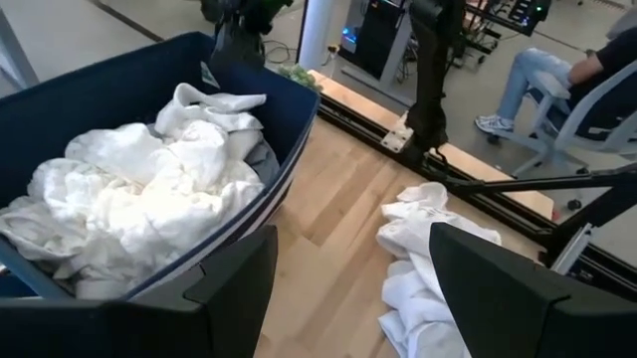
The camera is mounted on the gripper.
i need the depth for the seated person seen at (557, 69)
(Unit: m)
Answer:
Approx. 1.982 m
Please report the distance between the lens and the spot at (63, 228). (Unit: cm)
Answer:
Approx. 34.5 cm
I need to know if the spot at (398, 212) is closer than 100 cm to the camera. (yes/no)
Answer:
Yes
